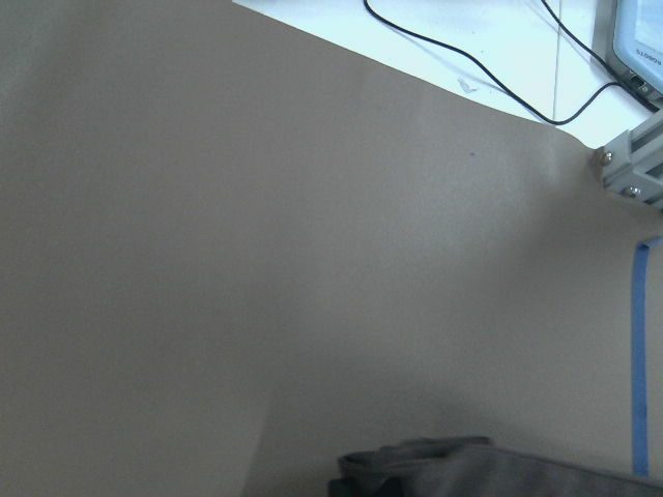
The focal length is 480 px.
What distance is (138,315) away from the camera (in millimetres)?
214

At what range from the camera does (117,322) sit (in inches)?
8.30

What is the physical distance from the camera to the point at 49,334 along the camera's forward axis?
202 mm

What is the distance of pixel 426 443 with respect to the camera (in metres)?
0.226

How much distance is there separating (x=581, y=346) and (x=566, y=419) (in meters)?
0.043

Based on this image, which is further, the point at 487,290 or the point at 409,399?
the point at 487,290

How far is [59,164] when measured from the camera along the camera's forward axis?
22.9cm

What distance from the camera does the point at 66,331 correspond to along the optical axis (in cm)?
20.4

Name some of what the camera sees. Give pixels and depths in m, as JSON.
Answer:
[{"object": "cloth", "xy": [497, 471], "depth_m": 0.226}]

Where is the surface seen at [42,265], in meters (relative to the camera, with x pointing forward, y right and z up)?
(0.211, -0.127, -0.006)

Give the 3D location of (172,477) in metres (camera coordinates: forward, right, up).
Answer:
(0.195, -0.065, -0.092)

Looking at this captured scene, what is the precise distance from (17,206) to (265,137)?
0.123m

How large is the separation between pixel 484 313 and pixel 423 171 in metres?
0.089

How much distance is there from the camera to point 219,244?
23.5 cm

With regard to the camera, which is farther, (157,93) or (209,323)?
(157,93)

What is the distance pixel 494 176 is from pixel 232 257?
0.168 m

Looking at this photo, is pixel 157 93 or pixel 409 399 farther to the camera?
pixel 157 93

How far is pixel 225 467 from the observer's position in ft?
0.661
